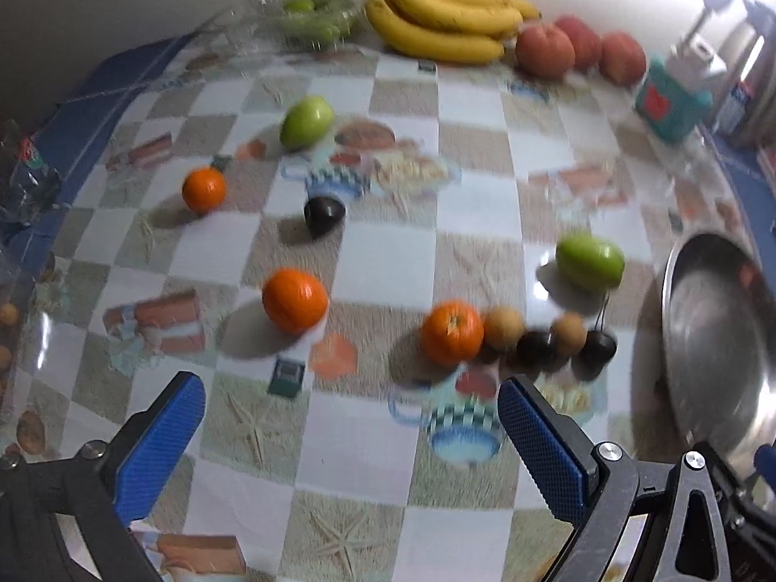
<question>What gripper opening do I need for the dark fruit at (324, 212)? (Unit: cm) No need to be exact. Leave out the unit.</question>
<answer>3</answer>
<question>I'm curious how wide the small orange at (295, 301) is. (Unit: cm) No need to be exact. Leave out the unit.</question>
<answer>4</answer>
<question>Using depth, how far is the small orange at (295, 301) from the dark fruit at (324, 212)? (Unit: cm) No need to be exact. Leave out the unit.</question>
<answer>7</answer>
